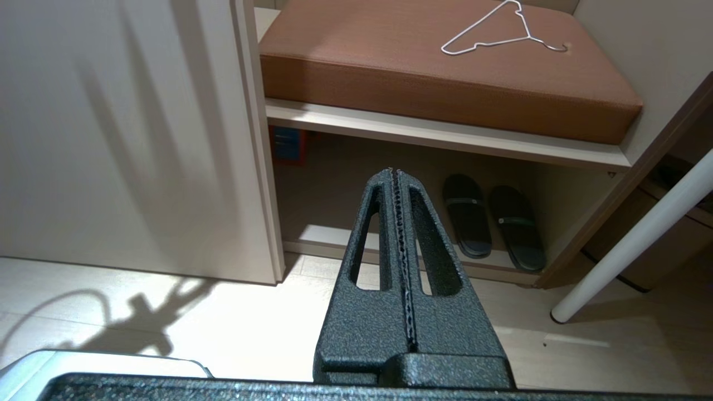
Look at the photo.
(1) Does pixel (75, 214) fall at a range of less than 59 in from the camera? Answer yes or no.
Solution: Yes.
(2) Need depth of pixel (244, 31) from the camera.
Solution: 17.7 in.
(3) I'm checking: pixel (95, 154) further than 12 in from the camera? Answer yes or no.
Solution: Yes.
